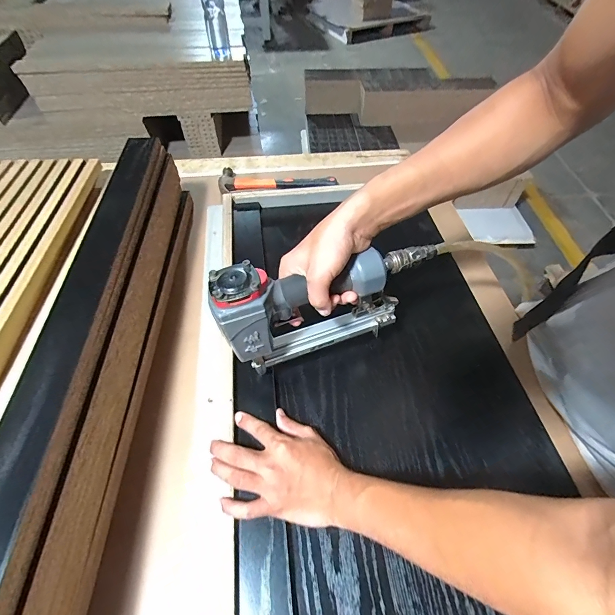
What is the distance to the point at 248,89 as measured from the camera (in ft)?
3.552

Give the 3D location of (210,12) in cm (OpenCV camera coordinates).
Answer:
(-26.2, -79.6, 90.9)

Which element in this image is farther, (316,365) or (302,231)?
(302,231)

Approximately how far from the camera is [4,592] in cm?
25.0

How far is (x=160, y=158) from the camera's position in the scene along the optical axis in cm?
57.5

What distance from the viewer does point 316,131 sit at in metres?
1.849

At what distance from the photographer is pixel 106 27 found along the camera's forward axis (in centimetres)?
110.1

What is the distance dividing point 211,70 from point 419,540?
3.998 ft

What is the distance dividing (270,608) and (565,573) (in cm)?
27.1

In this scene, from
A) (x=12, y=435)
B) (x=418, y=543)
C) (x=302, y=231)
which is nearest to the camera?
(x=418, y=543)

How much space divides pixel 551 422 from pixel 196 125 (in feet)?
4.143

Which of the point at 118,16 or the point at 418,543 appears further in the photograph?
the point at 118,16

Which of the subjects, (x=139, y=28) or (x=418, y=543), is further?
(x=139, y=28)

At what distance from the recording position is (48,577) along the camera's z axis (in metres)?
0.290

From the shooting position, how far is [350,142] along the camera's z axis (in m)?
1.805

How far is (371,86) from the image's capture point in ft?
5.832

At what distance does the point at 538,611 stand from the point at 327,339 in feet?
1.016

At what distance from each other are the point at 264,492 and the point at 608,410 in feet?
1.154

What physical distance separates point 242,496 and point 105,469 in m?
0.160

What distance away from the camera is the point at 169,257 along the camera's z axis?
1.984ft

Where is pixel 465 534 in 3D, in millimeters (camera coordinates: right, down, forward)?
(106, 152, 226)

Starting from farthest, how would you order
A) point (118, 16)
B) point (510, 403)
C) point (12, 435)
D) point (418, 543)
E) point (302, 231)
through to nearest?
point (118, 16), point (302, 231), point (510, 403), point (12, 435), point (418, 543)

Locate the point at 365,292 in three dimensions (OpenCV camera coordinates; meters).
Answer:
(0.066, -0.018, 0.387)
